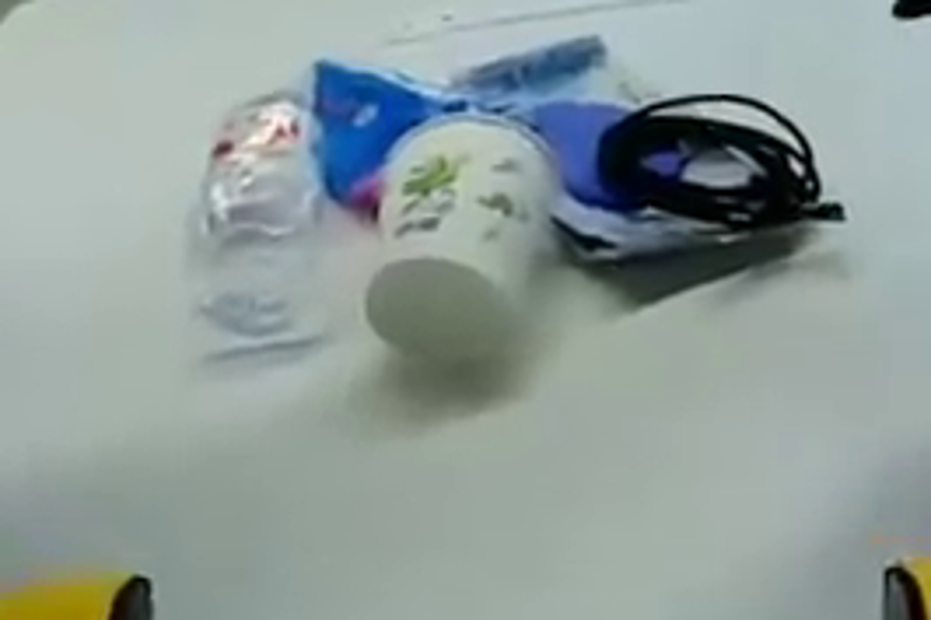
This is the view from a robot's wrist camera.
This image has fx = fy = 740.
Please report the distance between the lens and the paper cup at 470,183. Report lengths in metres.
roughly 0.262 m

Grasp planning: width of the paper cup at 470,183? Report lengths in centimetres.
roughly 5.9 cm

